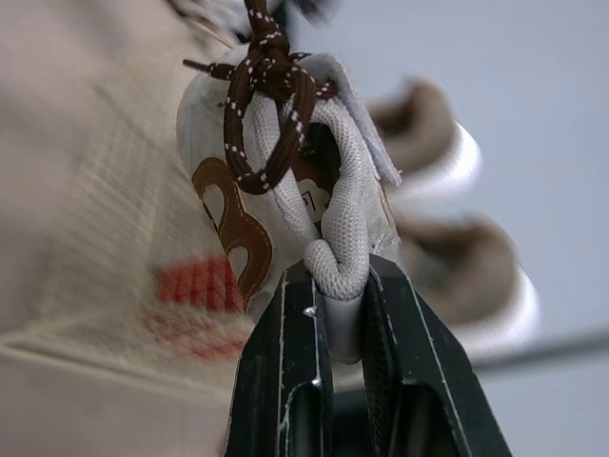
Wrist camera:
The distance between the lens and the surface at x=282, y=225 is 3.8 in.
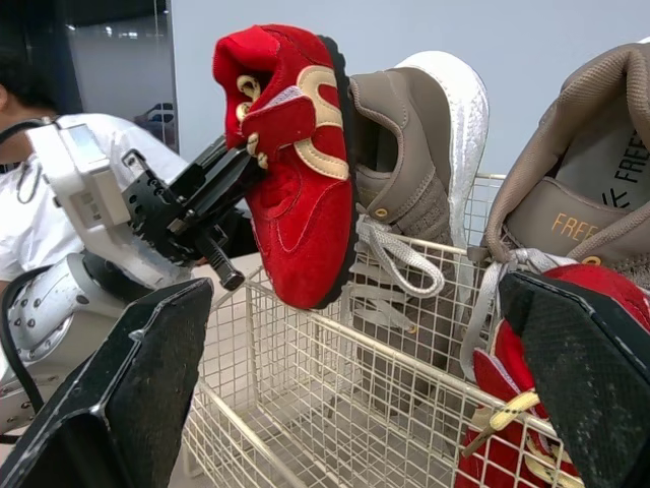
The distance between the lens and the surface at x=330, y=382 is 14.6 in.
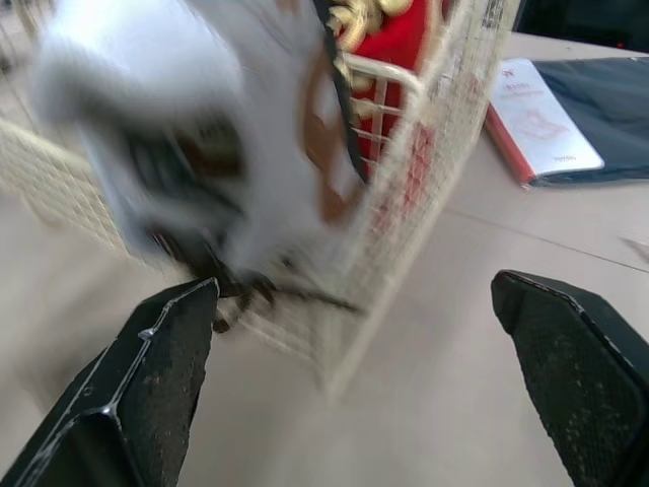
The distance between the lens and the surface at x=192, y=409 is 3.3 in.
